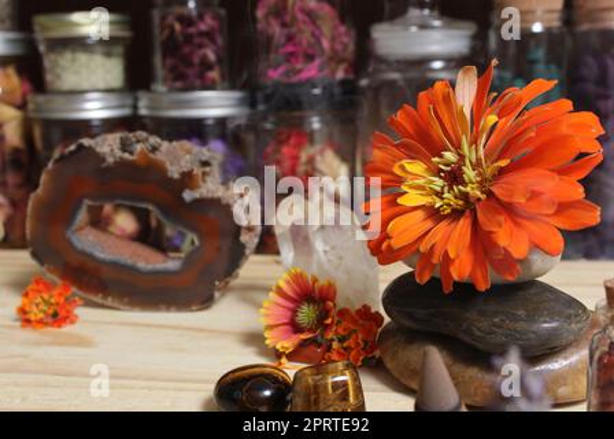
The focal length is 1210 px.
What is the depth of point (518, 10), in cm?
58.6
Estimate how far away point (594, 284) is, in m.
0.56
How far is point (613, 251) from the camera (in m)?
0.60
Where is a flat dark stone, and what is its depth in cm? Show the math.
Pixel: (489, 314)
Opposite edges: (383, 301), (585, 325)
Span in the image = √((585 − 383)² + (325 − 301)²) = 203 px
Real span ≈ 7.3 cm
Distance = focal length × real span ÷ span in the image = 1210 × 7.3 ÷ 203 = 43.5 cm
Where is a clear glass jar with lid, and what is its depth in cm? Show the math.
Pixel: (306, 136)
Opposite edges: (259, 251), (330, 84)
Span in the image = √((330 − 259)² + (251 − 84)²) = 181 px
Real span ≈ 9.1 cm
Distance = focal length × real span ÷ span in the image = 1210 × 9.1 ÷ 181 = 60.8 cm
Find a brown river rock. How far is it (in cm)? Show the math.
Pixel: (480, 365)
Opposite edges: (381, 354), (584, 376)
Span in the image = √((584 − 381)² + (376 − 354)²) = 204 px
Real span ≈ 7.3 cm
Distance = focal length × real span ÷ span in the image = 1210 × 7.3 ÷ 204 = 43.3 cm
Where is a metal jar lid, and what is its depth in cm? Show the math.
Pixel: (193, 104)
Opposite edges: (137, 104), (248, 103)
Span in the image = √((248 − 137)² + (104 − 103)²) = 111 px
Real span ≈ 5.5 cm
Distance = focal length × real span ÷ span in the image = 1210 × 5.5 ÷ 111 = 60.0 cm
